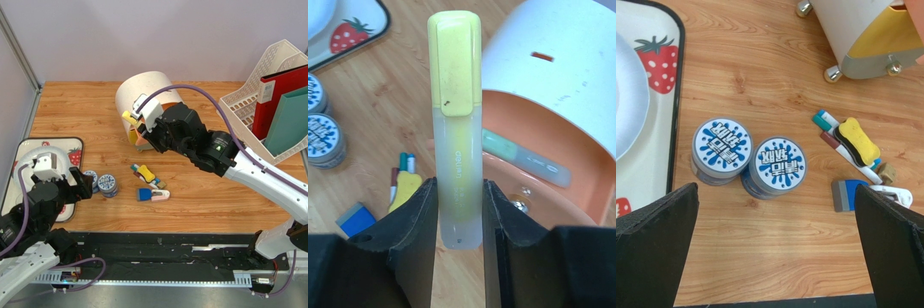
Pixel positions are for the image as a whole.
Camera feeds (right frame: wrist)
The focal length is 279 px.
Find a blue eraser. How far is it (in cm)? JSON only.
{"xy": [847, 194], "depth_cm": 37.9}
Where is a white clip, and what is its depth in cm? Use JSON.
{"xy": [895, 192], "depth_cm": 39.9}
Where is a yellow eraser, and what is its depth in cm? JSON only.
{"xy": [857, 138], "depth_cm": 39.9}
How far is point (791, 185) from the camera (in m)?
0.304
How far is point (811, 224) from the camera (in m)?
0.375
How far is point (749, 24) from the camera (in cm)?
42.9
